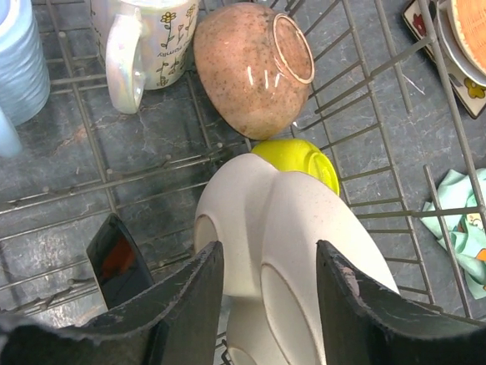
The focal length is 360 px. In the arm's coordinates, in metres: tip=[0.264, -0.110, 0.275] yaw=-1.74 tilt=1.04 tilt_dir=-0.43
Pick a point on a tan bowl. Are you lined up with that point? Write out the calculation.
Tan bowl: pixel (251, 48)
Where the gripper would land if lowered straight down: (172, 242)
Offset right in the image ≈ 0.039 m
Offset up in the image ≈ 0.159 m
Image right, in the arm's axes = (cos(yaw), sin(yaw)) = (cos(-1.74), sin(-1.74)) = (-0.168, -0.986)
Image up, in the arm's axes = (-sin(yaw), cos(yaw)) = (0.986, -0.168)
Move = offset right * image right + offset up * image up = 0.039 * (-0.168, -0.986) + 0.159 * (0.986, -0.168) = (0.150, -0.065) m
New position = tip + move = (0.264, -0.110) + (0.150, -0.065) = (0.414, -0.175) m
Distance to move = sqrt(0.150^2 + (-0.065)^2) = 0.163 m
Lined up (within 0.02 m)? 0.163 >= 0.02, so no
